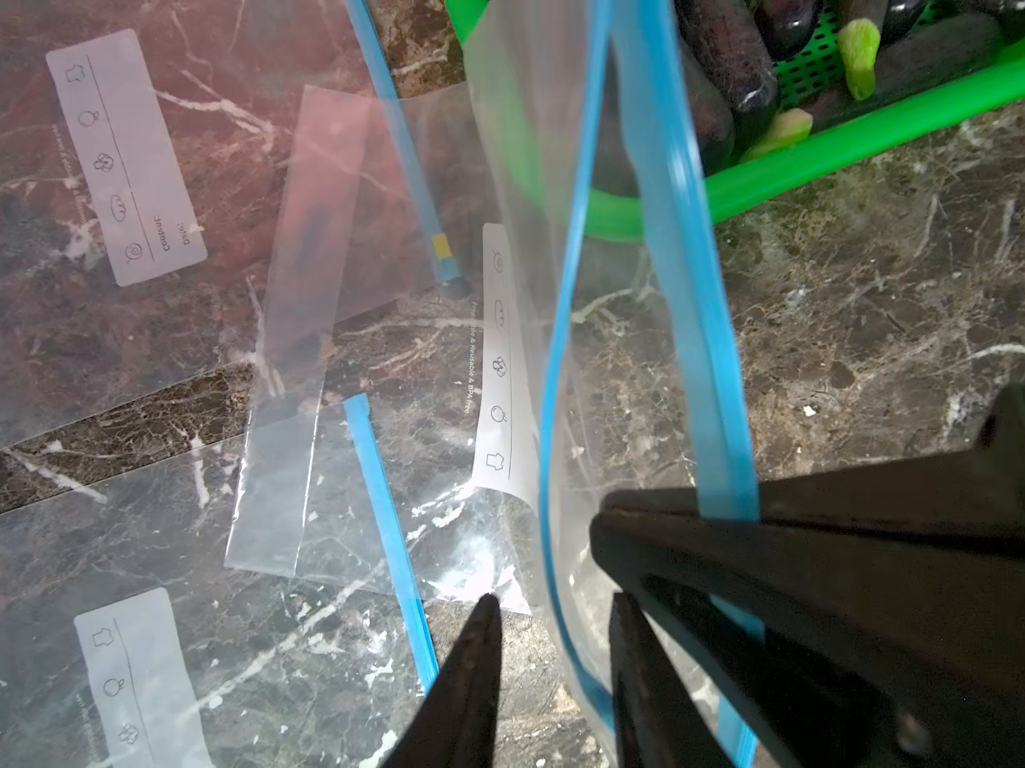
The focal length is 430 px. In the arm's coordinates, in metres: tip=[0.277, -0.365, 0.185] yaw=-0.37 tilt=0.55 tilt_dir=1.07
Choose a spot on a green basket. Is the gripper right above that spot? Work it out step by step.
Green basket: at (1022, 73)
Where the gripper would land: (530, 483)
Gap right in the picture ≈ 0.211 m
Gap up in the picture ≈ 0.177 m
Picture right, in the arm's axes = (cos(yaw), sin(yaw)) = (cos(-0.37), sin(-0.37)) = (0.932, -0.362)
Picture up, in the arm's axes = (-sin(yaw), cos(yaw)) = (0.362, 0.932)
Move = gap right × picture right + gap up × picture up = 0.211 × (0.932, -0.362) + 0.177 × (0.362, 0.932) = (0.261, 0.089) m
New position = tip + move = (0.277, -0.365) + (0.261, 0.089) = (0.538, -0.276) m
Distance to move = √(0.261² + 0.089²) = 0.276 m
Lined up (within 0.02 m)? 0.276 ≥ 0.02, so no
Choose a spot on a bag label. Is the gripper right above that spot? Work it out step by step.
Bag label: at (104, 89)
Where the gripper would land: (530, 483)
Gap right in the picture ≈ -0.256 m
Gap up in the picture ≈ 0.223 m
Picture right, in the arm's axes = (cos(yaw), sin(yaw)) = (cos(-0.37), sin(-0.37)) = (0.932, -0.362)
Picture up, in the arm's axes = (-sin(yaw), cos(yaw)) = (0.362, 0.932)
Move = gap right × picture right + gap up × picture up = -0.256 × (0.932, -0.362) + 0.223 × (0.362, 0.932) = (-0.158, 0.301) m
New position = tip + move = (0.277, -0.365) + (-0.158, 0.301) = (0.119, -0.064) m
Distance to move = √((-0.158)² + 0.301²) = 0.340 m
Lined up (within 0.02 m)? 0.340 ≥ 0.02, so no
